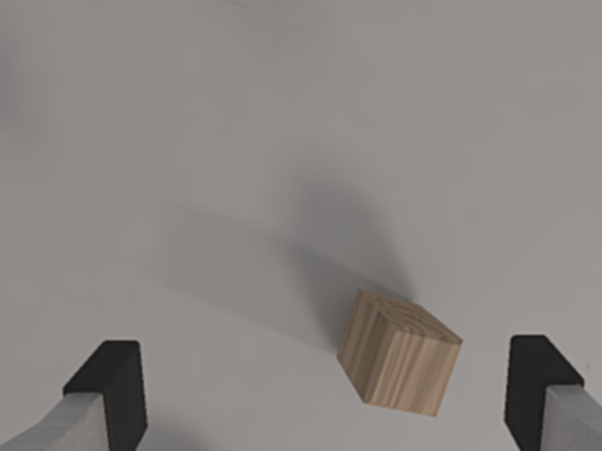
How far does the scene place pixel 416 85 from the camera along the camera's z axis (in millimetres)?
176

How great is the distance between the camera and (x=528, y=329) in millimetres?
201

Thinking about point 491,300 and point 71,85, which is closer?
point 71,85

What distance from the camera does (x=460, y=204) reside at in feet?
0.611

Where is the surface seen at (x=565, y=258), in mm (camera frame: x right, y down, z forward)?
(98, 12, 198)

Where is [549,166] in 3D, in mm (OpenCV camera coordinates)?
(88, -21, 190)

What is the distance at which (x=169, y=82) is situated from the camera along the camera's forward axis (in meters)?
0.163

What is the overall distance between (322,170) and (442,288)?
0.198 ft

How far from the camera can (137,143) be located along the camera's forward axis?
0.164 m

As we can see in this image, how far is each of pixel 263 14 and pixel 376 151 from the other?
0.054 metres

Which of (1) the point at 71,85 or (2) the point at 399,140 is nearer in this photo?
(1) the point at 71,85

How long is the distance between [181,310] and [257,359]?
1.17 inches

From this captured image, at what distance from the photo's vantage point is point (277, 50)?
0.545 feet

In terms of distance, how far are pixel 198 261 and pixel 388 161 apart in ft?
0.225

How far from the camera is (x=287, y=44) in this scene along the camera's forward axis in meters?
0.166

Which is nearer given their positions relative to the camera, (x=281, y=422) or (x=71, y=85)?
(x=71, y=85)

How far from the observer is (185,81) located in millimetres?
163

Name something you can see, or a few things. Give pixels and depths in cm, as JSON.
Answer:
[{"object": "block", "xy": [398, 354], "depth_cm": 15.3}]
